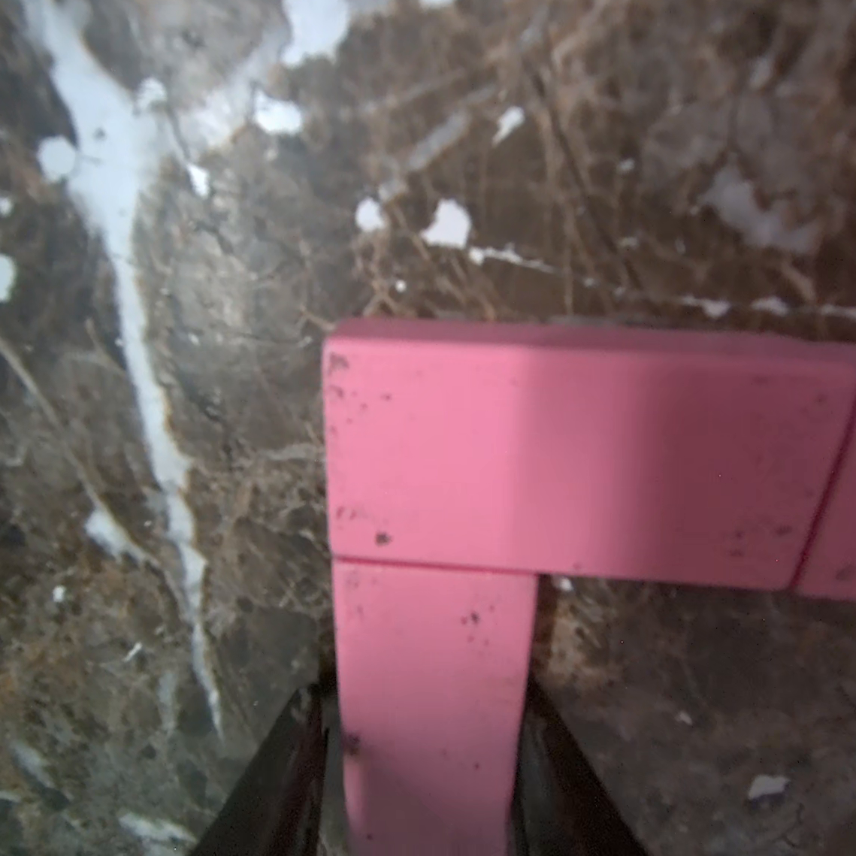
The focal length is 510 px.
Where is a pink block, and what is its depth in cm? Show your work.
Position in the image: (437, 628)
Edges: (339, 706), (519, 721)
Size in the image = √((519 − 339)² + (721 − 706)²) = 181 px
Real size ≈ 2.9 cm
Distance from the camera = focal length × real size ÷ size in the image = 510 × 2.9 ÷ 181 = 8.2 cm
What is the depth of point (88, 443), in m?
0.082
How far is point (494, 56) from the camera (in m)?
0.059
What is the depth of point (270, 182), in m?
0.066
